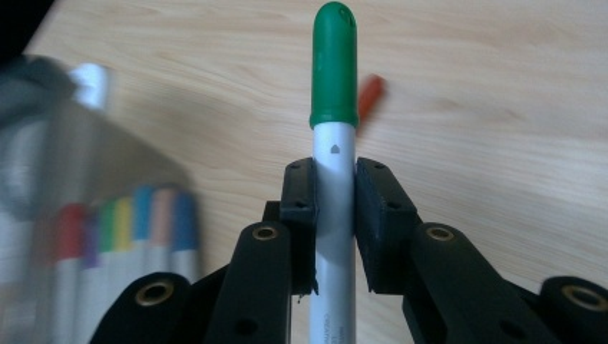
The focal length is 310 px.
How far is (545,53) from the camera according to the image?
0.651 ft

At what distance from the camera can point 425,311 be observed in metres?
0.064

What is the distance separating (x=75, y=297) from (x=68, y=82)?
0.177 m

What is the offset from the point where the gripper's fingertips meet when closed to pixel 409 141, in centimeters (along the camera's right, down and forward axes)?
(6.3, -2.7, 10.0)

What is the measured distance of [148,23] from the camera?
36.8 centimetres

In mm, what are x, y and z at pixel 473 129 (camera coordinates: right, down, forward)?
(110, -27, 199)

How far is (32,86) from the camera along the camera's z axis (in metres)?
0.180

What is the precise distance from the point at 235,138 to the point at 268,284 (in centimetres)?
22.0

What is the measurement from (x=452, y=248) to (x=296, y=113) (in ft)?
0.654

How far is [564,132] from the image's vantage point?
0.594 ft

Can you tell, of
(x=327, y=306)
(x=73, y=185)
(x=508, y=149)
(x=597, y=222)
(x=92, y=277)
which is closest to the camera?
(x=327, y=306)

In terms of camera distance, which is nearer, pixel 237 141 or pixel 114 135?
pixel 237 141

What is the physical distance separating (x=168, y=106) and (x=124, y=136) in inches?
2.32

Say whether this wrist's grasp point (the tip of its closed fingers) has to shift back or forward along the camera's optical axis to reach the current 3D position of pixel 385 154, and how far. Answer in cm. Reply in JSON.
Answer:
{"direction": "forward", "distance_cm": 10.3}

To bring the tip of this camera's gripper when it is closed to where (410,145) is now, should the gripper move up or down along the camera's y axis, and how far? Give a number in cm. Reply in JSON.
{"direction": "up", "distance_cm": 2.4}

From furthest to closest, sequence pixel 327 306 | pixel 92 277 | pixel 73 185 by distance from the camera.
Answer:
pixel 73 185 → pixel 92 277 → pixel 327 306

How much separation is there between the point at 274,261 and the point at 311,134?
0.184 meters

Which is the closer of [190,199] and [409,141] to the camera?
[409,141]

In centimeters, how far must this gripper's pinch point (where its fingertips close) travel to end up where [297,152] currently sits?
13.1

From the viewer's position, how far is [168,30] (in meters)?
0.349

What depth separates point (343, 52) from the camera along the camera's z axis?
10.7cm

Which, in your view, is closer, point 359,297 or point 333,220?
point 333,220

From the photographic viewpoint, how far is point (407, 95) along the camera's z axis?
0.223 m

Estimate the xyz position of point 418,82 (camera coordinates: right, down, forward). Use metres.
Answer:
(0.082, -0.064, 0.223)

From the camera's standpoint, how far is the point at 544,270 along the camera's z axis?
0.539 feet

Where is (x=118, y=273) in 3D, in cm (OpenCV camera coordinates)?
(-14.5, 8.0, 24.3)

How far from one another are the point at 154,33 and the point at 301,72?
0.209 meters
